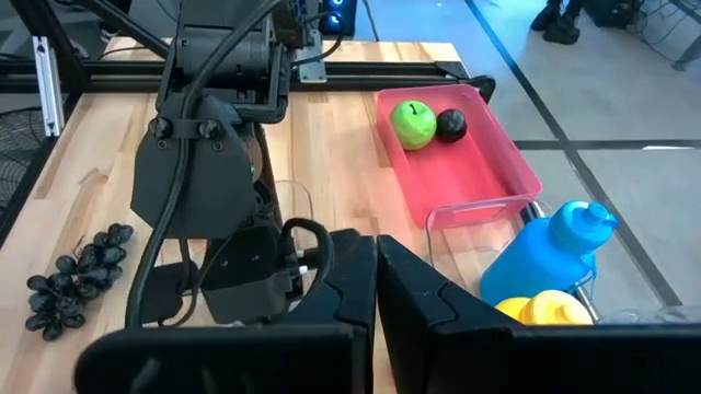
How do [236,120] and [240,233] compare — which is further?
[240,233]

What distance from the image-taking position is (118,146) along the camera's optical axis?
56.9 centimetres

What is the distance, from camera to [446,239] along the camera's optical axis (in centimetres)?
52.1

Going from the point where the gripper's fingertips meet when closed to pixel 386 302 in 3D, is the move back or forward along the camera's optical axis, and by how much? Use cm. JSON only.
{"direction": "back", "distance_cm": 2.2}

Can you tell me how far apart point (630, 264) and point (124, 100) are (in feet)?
6.253

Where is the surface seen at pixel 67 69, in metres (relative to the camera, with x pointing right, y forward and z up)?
(-0.476, 0.594, 0.212)

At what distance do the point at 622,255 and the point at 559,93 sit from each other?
47.01 inches

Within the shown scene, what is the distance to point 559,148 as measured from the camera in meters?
1.946

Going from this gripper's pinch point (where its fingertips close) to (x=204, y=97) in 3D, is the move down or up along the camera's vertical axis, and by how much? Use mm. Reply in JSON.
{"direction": "up", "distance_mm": 69}

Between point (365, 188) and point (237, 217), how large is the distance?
15.20 inches

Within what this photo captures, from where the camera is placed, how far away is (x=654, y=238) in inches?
63.87

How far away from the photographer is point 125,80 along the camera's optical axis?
0.646 metres

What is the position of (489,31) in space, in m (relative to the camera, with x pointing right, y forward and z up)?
(1.078, 2.725, 1.266)

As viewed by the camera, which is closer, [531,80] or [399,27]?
[531,80]

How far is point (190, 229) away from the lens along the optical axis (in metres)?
0.187

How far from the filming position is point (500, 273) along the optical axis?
0.426 m

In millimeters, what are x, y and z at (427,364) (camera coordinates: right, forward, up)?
(13, 60, -29)

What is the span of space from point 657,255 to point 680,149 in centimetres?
90.2

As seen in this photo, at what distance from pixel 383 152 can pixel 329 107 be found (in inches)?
5.79

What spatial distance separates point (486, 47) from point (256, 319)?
110.60 inches

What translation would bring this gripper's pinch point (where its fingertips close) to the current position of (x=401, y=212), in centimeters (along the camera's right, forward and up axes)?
(6.9, 43.4, -0.8)

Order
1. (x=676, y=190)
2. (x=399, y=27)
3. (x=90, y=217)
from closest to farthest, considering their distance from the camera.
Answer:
(x=90, y=217), (x=676, y=190), (x=399, y=27)

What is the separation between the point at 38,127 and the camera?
59.0cm

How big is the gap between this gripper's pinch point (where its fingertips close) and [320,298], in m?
0.045

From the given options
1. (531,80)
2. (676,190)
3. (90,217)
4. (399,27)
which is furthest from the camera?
(399,27)

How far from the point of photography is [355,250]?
9.3 cm

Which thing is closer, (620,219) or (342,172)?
(342,172)
